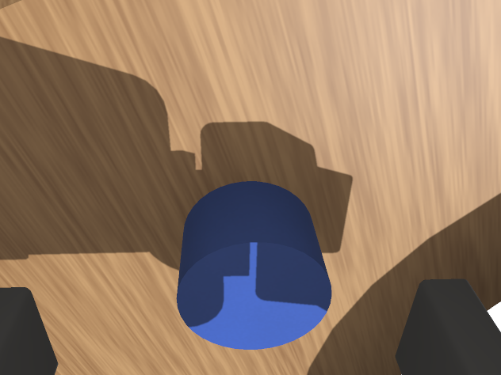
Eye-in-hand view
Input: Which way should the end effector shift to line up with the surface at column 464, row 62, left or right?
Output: Going by the photo, right.
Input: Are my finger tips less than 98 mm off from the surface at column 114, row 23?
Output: yep
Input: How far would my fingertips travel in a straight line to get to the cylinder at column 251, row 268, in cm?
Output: 1.2 cm away.
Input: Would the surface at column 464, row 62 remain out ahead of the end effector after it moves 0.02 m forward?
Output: yep
